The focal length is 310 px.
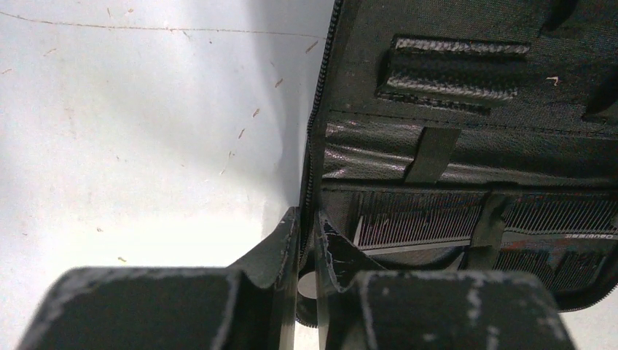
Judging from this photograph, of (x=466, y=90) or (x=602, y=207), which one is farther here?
(x=602, y=207)

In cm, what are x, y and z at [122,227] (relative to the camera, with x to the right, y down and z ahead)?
(-8.7, 2.4, 14.4)

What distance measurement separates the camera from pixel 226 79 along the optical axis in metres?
0.124

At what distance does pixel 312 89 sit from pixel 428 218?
8.9cm

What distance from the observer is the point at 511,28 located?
123mm

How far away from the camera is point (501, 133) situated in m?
0.146

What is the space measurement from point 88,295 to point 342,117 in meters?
0.113

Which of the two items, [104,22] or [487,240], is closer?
[104,22]

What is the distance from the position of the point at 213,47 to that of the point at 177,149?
45 millimetres

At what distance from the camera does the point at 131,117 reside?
0.408 feet

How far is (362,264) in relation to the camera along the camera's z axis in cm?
8.0

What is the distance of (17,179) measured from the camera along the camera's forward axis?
127mm

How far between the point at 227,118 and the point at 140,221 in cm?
6.4

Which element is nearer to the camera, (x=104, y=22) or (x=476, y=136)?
(x=104, y=22)

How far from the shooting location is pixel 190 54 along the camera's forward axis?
0.119 m

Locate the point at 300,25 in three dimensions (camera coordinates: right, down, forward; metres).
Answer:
(-0.004, -0.058, 0.121)

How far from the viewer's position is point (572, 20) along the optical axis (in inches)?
4.87
